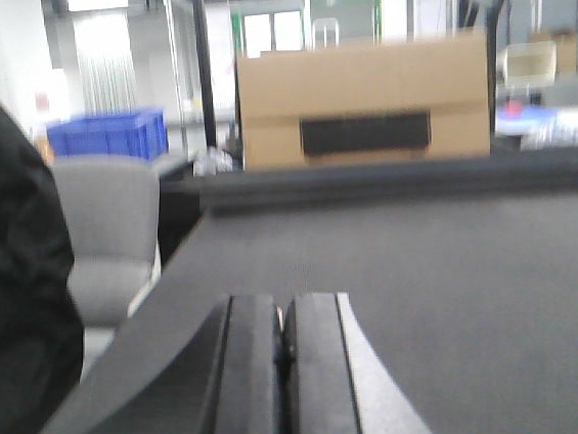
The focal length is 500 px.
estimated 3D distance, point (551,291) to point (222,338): 55cm.
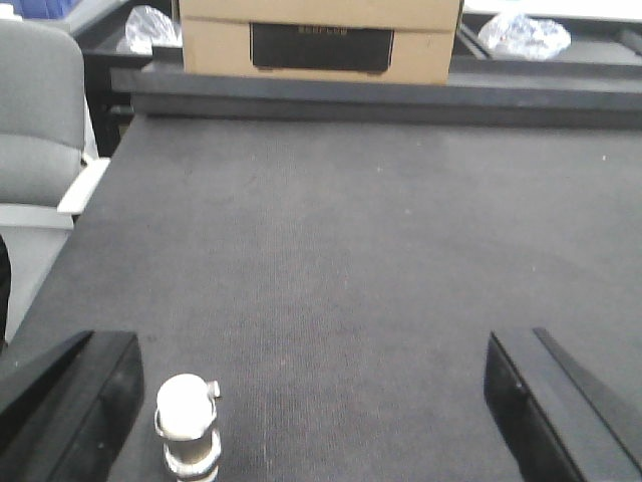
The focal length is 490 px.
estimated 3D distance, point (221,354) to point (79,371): 39cm.
